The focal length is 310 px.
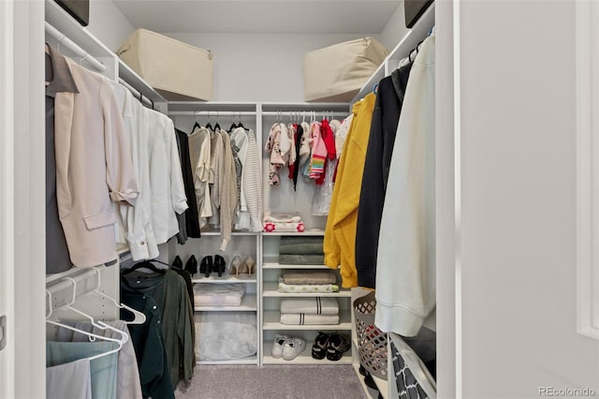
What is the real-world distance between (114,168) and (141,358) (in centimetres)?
105

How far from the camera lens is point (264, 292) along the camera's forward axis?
2350 millimetres

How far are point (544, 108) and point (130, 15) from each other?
277 centimetres

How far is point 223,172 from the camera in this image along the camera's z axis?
2221 mm

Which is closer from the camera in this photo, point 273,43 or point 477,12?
point 477,12

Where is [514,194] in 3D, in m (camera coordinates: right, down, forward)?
(0.26, -0.01, 0.37)

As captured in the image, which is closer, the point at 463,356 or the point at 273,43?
the point at 463,356

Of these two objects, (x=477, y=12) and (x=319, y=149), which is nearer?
(x=477, y=12)

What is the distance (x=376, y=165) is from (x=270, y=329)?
5.99 ft

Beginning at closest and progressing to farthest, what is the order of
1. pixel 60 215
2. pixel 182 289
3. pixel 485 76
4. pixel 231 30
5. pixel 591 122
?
pixel 591 122 < pixel 485 76 < pixel 60 215 < pixel 182 289 < pixel 231 30

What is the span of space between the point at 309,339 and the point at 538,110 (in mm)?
2633

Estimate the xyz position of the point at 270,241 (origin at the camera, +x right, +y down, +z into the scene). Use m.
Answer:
(-0.26, 0.36, 2.69)

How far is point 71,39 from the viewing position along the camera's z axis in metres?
1.32

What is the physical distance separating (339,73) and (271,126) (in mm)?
705

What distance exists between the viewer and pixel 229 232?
2186 millimetres

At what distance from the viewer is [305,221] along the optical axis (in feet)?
8.87

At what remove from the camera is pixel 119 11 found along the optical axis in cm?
222

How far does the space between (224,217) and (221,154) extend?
46cm

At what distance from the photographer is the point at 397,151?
2.80ft

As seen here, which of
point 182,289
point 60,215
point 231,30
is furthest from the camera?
point 231,30

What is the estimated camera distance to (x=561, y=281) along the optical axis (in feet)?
1.04

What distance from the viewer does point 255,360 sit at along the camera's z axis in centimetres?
233

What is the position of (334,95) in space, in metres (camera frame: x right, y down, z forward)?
(0.25, -0.75, 2.23)
